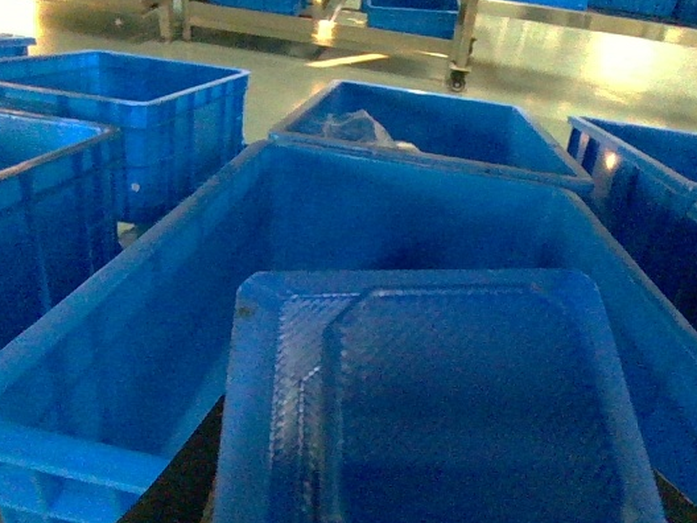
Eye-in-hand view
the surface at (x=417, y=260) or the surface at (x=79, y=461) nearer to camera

surface at (x=79, y=461)

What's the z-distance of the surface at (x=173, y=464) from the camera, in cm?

6.6

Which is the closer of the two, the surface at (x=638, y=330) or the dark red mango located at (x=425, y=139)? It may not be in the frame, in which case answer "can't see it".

can't see it

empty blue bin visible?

yes

